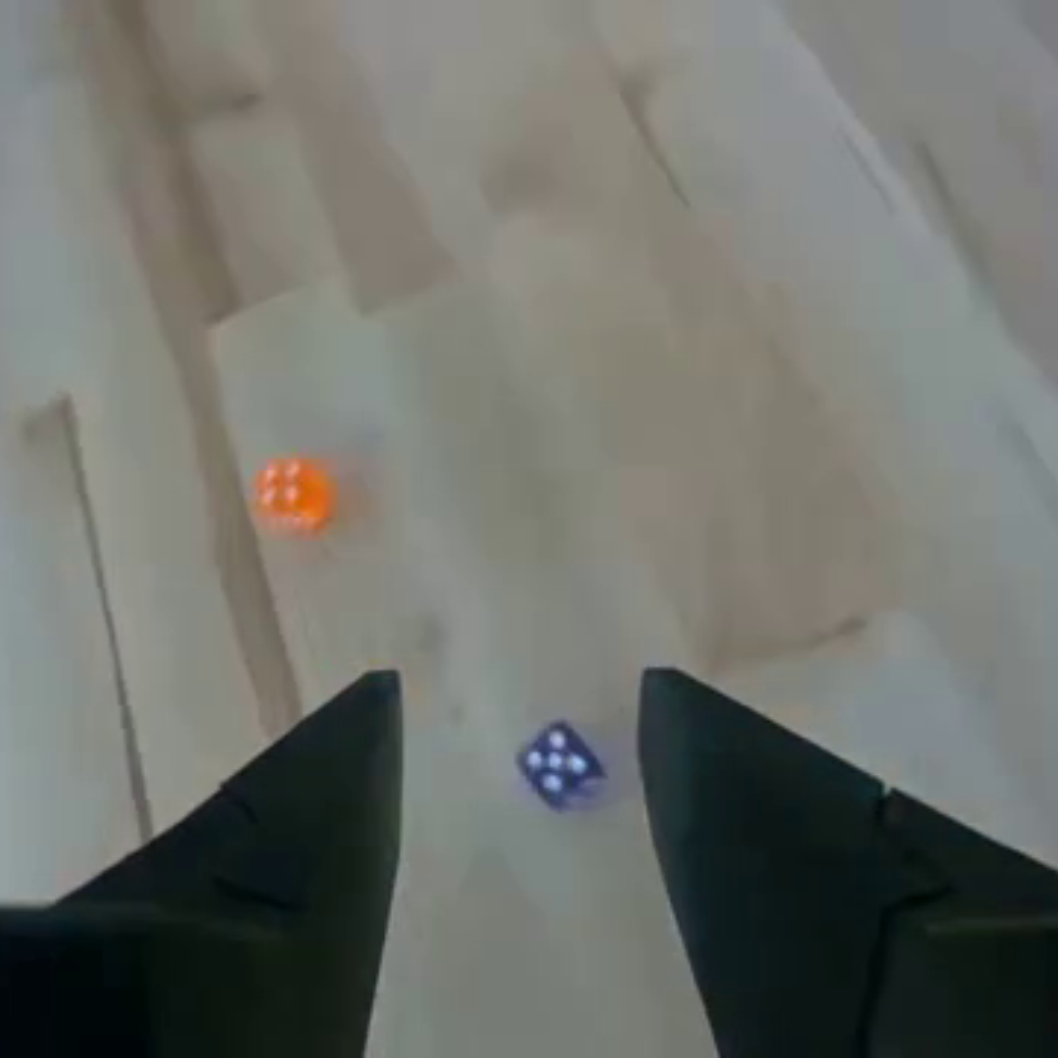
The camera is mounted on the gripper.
**Which has less clearance from the photo's bottom edge, the orange die at (298,495) or the tiny purple die at (559,762)?**
The tiny purple die

**Measured horizontally, which is nearer the left border of the photo: the tiny purple die at (559,762) or the orange die at (298,495)?**
The orange die

**Where, left or right, would the orange die at (298,495) be in a top-bottom flipped copy of the picture?**
Left

**Cropping slivers off the image's lower edge, which object is lost sooner, the tiny purple die at (559,762) or the orange die at (298,495)?**
The tiny purple die

